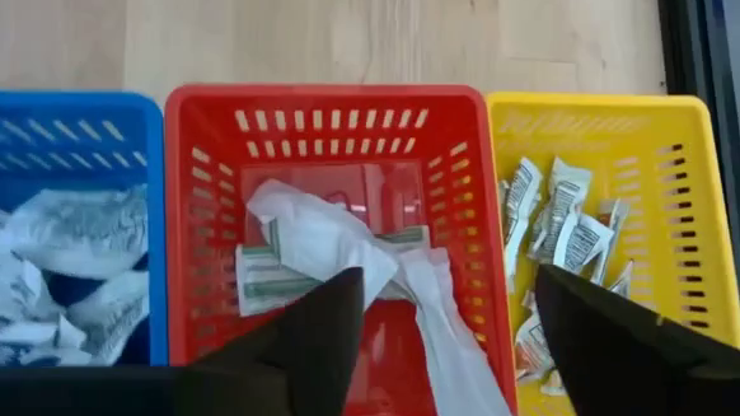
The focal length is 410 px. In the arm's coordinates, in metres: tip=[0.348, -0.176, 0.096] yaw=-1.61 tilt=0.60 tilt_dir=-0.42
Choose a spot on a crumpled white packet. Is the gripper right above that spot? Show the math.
Crumpled white packet: at (333, 238)
Spot straight below the gripper: (391, 286)
Offset right in the picture ≈ -0.025 m
Offset up in the picture ≈ 0.020 m
Picture right, in the arm's axes = (cos(yaw), sin(yaw)) = (cos(-1.61), sin(-1.61)) = (-0.039, -0.999)
Picture up, in the arm's axes = (-sin(yaw), cos(yaw)) = (0.999, -0.039)
Move = offset right * picture right + offset up * picture up = -0.025 * (-0.039, -0.999) + 0.020 * (0.999, -0.039) = (0.021, 0.024) m
Goal = tip + move = (0.348, -0.176) + (0.021, 0.024) = (0.369, -0.152) m
Distance to move = sqrt(0.021^2 + 0.024^2) = 0.032 m
Lined up (within 0.02 m)? 0.032 >= 0.02, so no
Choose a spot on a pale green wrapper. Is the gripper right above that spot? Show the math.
Pale green wrapper: at (271, 286)
Spot straight below the gripper: (391, 286)
Offset right in the picture ≈ -0.050 m
Offset up in the picture ≈ 0.000 m
Picture right, in the arm's axes = (cos(yaw), sin(yaw)) = (cos(-1.61), sin(-1.61)) = (-0.039, -0.999)
Picture up, in the arm's axes = (-sin(yaw), cos(yaw)) = (0.999, -0.039)
Move = offset right * picture right + offset up * picture up = -0.050 * (-0.039, -0.999) + 0.000 * (0.999, -0.039) = (0.002, 0.050) m
Goal = tip + move = (0.348, -0.176) + (0.002, 0.050) = (0.350, -0.126) m
Distance to move = sqrt(0.002^2 + 0.050^2) = 0.050 m
Lined up (within 0.02 m)? 0.050 >= 0.02, so no
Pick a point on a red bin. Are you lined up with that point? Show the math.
Red bin: at (204, 171)
Spot straight below the gripper: (391, 286)
Offset right in the picture ≈ -0.075 m
Offset up in the picture ≈ 0.042 m
Picture right, in the arm's axes = (cos(yaw), sin(yaw)) = (cos(-1.61), sin(-1.61)) = (-0.039, -0.999)
Picture up, in the arm's axes = (-sin(yaw), cos(yaw)) = (0.999, -0.039)
Move = offset right * picture right + offset up * picture up = -0.075 * (-0.039, -0.999) + 0.042 * (0.999, -0.039) = (0.045, 0.073) m
Goal = tip + move = (0.348, -0.176) + (0.045, 0.073) = (0.393, -0.103) m
Distance to move = sqrt(0.045^2 + 0.073^2) = 0.086 m
Lined up (within 0.02 m)? 0.086 >= 0.02, so no
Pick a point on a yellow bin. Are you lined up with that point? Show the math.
Yellow bin: at (712, 209)
Spot straight below the gripper: (391, 286)
Offset right in the picture ≈ 0.139 m
Offset up in the picture ≈ 0.034 m
Picture right, in the arm's axes = (cos(yaw), sin(yaw)) = (cos(-1.61), sin(-1.61)) = (-0.039, -0.999)
Picture up, in the arm's axes = (-sin(yaw), cos(yaw)) = (0.999, -0.039)
Move = offset right * picture right + offset up * picture up = 0.139 * (-0.039, -0.999) + 0.034 * (0.999, -0.039) = (0.029, -0.140) m
Goal = tip + move = (0.348, -0.176) + (0.029, -0.140) = (0.377, -0.316) m
Distance to move = sqrt(0.029^2 + (-0.140)^2) = 0.143 m
Lined up (within 0.02 m)? 0.143 >= 0.02, so no
